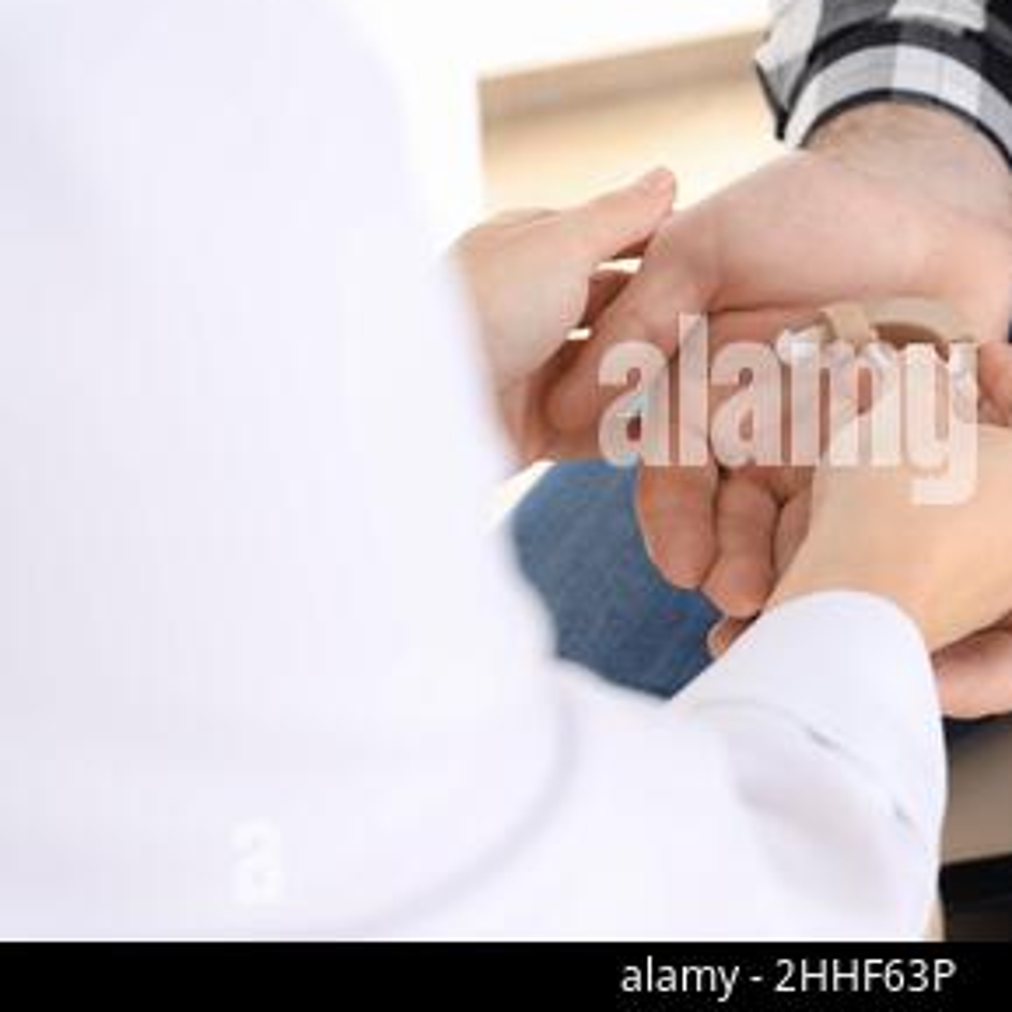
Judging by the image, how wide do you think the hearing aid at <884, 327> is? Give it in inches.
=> Around 0.6 inches across.
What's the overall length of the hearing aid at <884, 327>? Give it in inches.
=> My estimate is 2.4 inches.
